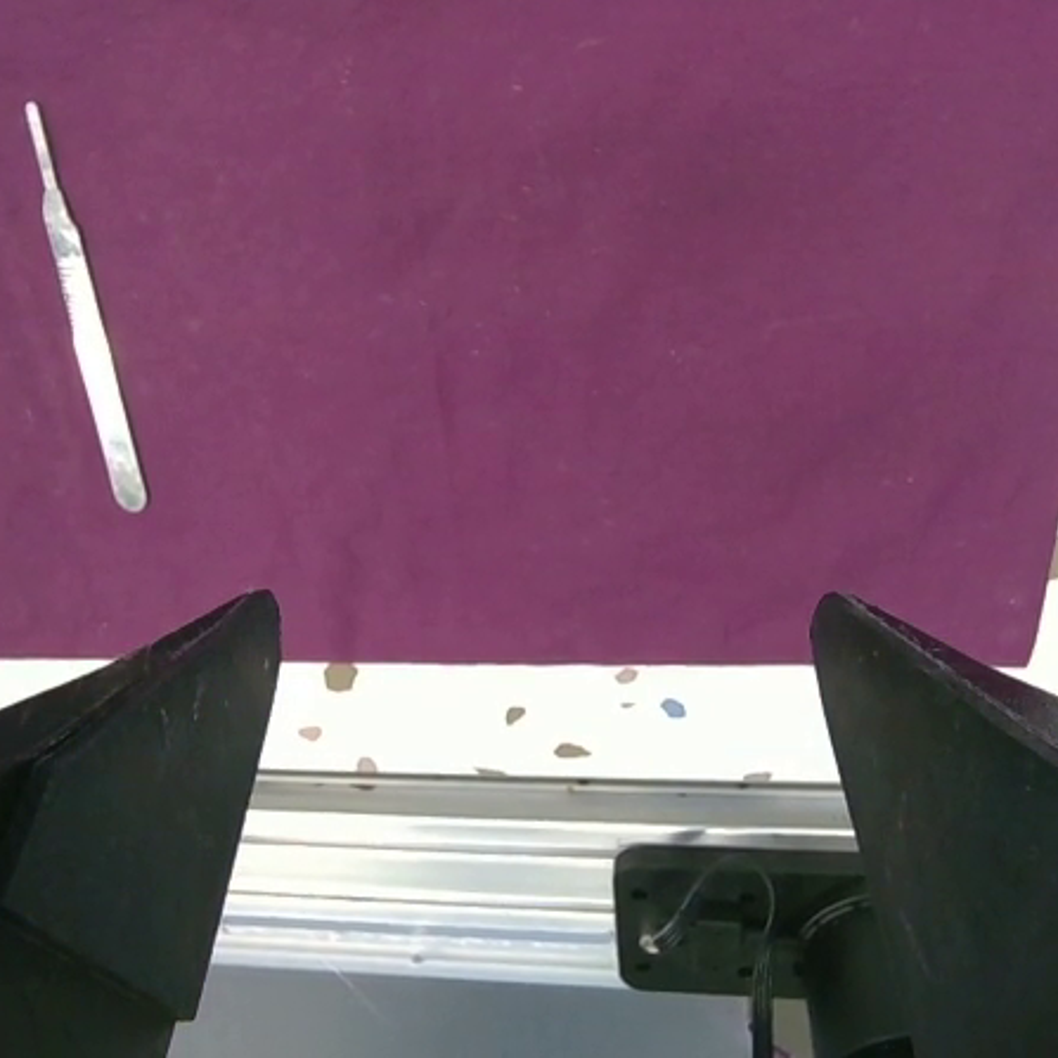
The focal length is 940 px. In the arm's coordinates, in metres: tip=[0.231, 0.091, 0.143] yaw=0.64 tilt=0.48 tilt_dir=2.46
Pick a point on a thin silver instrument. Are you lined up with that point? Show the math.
Thin silver instrument: at (91, 342)
Spot straight below the gripper: (607, 383)
Gap right in the image: about -0.158 m
Gap up in the image: about 0.008 m
Image right, in the arm's axes = (cos(yaw), sin(yaw)) = (cos(0.64), sin(0.64)) = (0.802, 0.597)
Image up, in the arm's axes = (-sin(yaw), cos(yaw)) = (-0.597, 0.802)
Move = gap right * image right + gap up * image up = -0.158 * (0.802, 0.597) + 0.008 * (-0.597, 0.802) = (-0.131, -0.088) m
Goal = tip + move = (0.231, 0.091) + (-0.131, -0.088) = (0.100, 0.003) m
Length of the move = sqrt((-0.131)^2 + (-0.088)^2) = 0.158 m
Lined up (within 0.02 m)? 0.158 >= 0.02, so no
